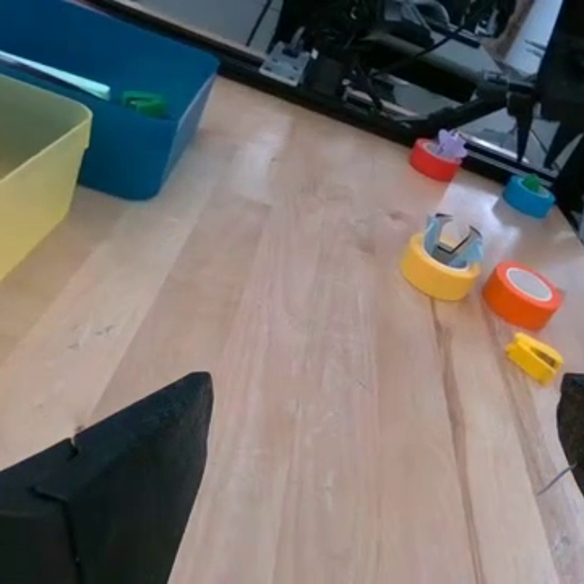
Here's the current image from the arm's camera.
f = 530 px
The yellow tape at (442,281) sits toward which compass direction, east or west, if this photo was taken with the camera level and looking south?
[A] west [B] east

A

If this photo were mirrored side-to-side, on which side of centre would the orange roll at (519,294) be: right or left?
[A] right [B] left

B

